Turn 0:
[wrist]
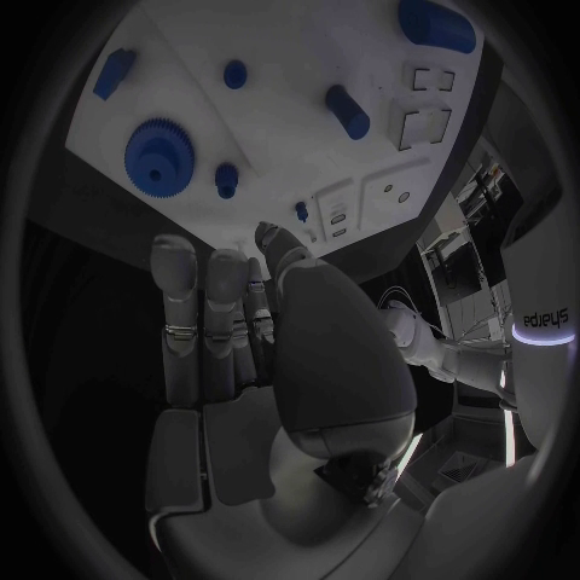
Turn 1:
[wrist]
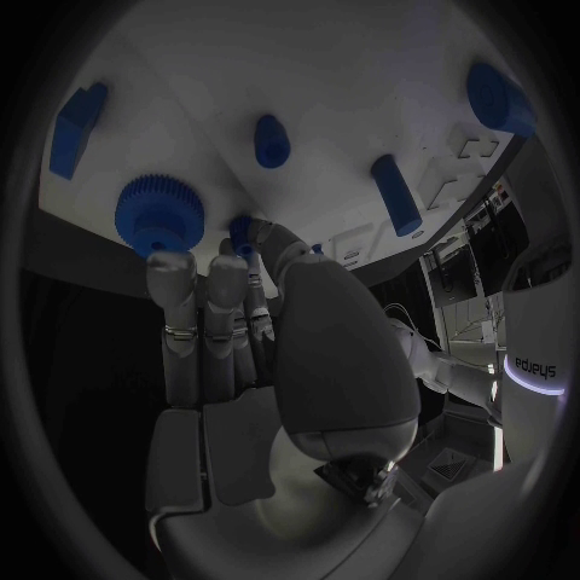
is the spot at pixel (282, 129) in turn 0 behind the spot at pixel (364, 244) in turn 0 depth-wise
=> Nope
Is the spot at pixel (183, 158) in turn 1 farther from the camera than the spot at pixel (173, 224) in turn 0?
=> Nope
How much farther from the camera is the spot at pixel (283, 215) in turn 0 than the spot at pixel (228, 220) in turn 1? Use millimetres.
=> 94 mm
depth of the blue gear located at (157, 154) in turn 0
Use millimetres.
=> 80 mm
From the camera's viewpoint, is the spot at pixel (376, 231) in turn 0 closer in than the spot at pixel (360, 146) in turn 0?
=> Nope
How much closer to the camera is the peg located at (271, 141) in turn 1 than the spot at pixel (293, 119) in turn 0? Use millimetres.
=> 50 mm
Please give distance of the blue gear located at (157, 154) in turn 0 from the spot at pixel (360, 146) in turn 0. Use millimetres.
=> 188 mm
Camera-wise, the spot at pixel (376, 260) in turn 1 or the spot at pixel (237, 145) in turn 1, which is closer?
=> The spot at pixel (237, 145) in turn 1
